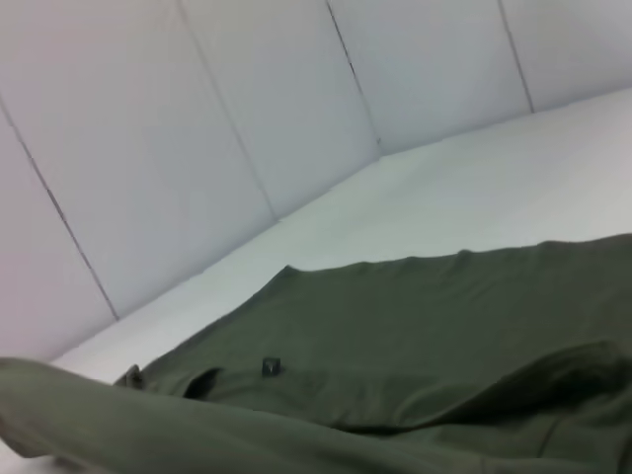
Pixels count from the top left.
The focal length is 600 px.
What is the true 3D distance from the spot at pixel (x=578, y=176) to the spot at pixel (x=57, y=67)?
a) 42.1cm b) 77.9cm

b)

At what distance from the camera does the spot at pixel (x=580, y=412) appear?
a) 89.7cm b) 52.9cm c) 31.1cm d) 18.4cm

c)

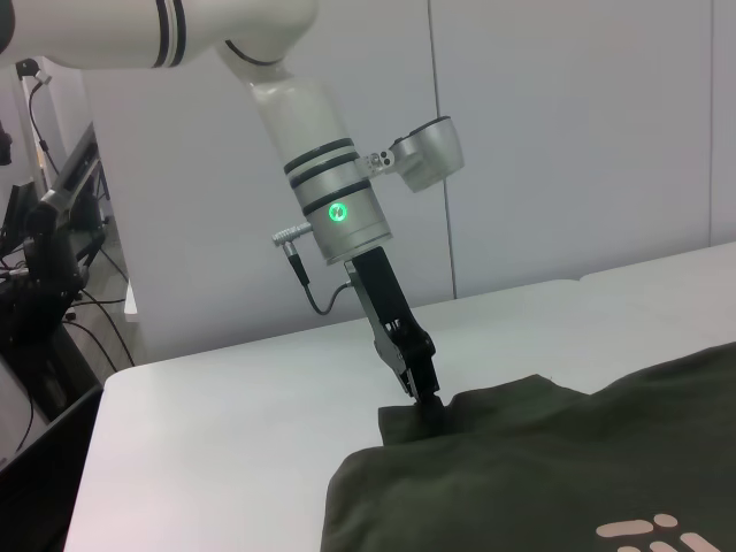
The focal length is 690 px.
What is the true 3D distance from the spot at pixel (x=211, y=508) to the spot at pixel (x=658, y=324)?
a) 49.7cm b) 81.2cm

a)

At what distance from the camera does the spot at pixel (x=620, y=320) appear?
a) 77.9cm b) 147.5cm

a)

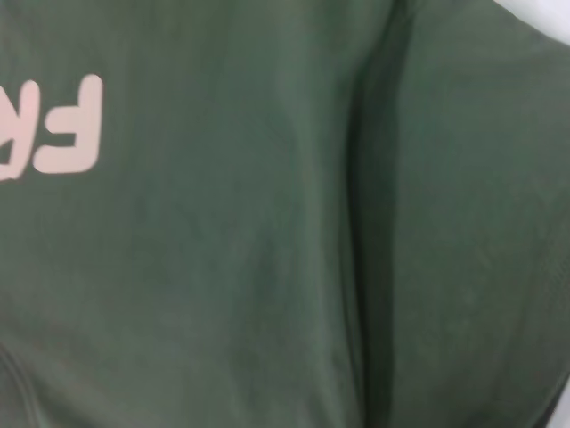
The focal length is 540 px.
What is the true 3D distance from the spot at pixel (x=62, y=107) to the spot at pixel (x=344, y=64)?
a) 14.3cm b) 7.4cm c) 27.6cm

a)

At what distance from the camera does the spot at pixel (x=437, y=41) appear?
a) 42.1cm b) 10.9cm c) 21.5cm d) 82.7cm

c)

